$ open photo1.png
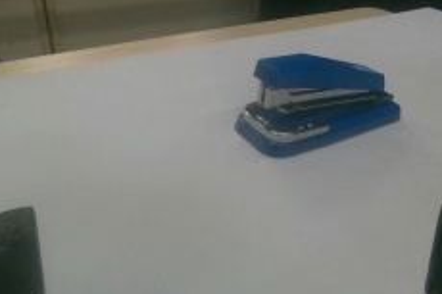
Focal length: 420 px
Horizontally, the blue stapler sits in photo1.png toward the right.
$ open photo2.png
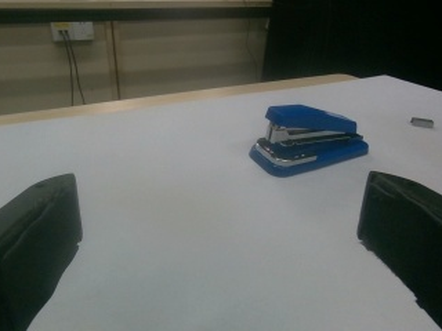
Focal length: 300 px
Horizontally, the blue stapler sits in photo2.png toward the right.
